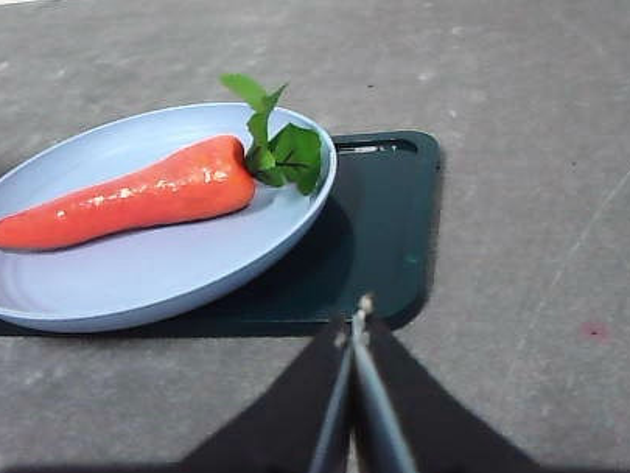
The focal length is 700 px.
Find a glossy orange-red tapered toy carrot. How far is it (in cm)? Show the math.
Pixel: (204, 181)
Opposite edges: (0, 248), (245, 166)
Apparent size = √((245 - 0)² + (248 - 166)²) = 258 px
True size ≈ 13.5 cm
Depth = focal length × true size / apparent size = 700 × 13.5 / 258 = 36.6 cm
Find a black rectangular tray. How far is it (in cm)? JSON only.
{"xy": [369, 243], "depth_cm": 35.1}
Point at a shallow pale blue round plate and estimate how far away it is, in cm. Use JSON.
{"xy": [128, 279], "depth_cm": 34.8}
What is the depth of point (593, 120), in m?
0.425
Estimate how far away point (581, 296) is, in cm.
30.4
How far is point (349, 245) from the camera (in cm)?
35.2
